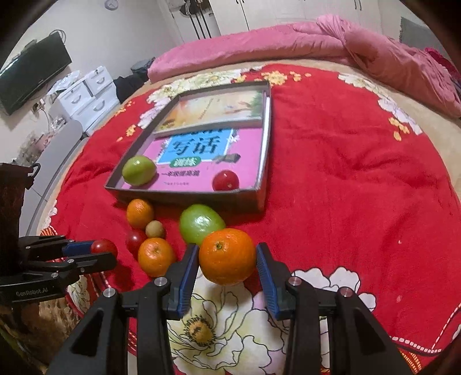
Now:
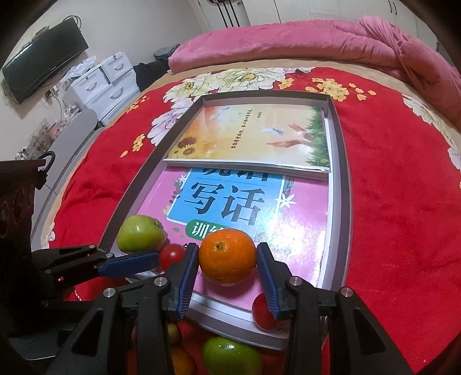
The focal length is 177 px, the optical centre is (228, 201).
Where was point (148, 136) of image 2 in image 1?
[138, 125]
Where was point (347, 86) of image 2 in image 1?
[287, 74]
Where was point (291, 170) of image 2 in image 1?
[237, 123]
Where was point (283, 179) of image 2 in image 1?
[232, 129]
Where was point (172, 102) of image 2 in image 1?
[155, 102]
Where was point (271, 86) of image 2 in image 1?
[229, 82]
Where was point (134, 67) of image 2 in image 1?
[114, 80]
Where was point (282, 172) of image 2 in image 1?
[231, 126]
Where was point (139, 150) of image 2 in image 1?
[132, 134]
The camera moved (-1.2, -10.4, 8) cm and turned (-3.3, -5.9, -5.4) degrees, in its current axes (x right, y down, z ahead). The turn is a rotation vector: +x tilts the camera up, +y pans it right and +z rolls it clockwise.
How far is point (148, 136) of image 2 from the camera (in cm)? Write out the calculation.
Same point in image 1: (138, 125)
Lens distortion: too large to triangulate
Depth ≈ 29.6 cm
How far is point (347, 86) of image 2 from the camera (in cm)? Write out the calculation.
Same point in image 1: (287, 74)
Lens distortion: too large to triangulate
Depth ≈ 22.5 cm
